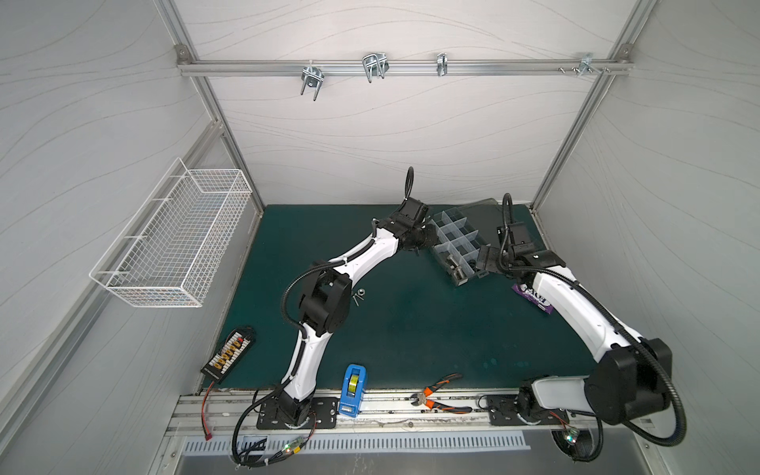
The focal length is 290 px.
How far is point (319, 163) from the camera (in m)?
1.096
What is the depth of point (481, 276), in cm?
98.1
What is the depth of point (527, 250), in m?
0.654
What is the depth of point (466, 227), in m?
1.157
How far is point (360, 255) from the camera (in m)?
0.601
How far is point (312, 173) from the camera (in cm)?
115.1
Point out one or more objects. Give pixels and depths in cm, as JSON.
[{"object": "screwdriver bit set case", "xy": [240, 339], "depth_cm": 86.2}]
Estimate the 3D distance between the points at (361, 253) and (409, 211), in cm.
21.0
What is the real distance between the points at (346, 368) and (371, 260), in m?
0.355
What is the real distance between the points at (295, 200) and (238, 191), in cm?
50.8
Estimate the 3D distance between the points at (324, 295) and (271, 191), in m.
0.796
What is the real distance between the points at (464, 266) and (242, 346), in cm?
74.7
